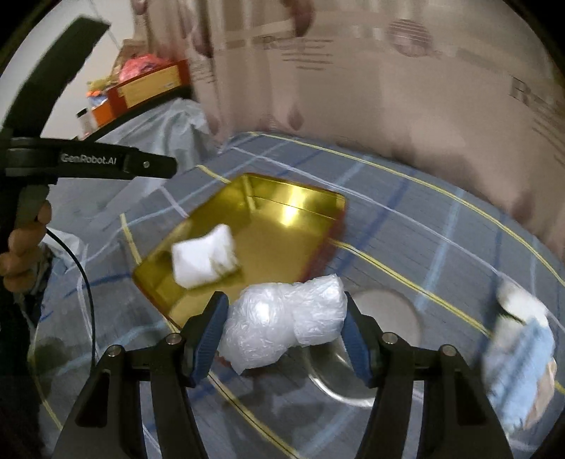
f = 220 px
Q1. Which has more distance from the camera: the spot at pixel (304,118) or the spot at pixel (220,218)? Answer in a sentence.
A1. Of the spot at pixel (220,218) and the spot at pixel (304,118), the camera is farther from the spot at pixel (304,118).

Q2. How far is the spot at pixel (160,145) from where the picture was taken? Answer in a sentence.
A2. The spot at pixel (160,145) lies at roughly 0.708 m from the camera.

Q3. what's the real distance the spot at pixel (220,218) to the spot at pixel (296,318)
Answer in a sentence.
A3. The straight-line distance between the spot at pixel (220,218) and the spot at pixel (296,318) is 0.262 m.

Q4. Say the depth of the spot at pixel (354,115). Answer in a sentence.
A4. The range from the camera to the spot at pixel (354,115) is 0.380 m.

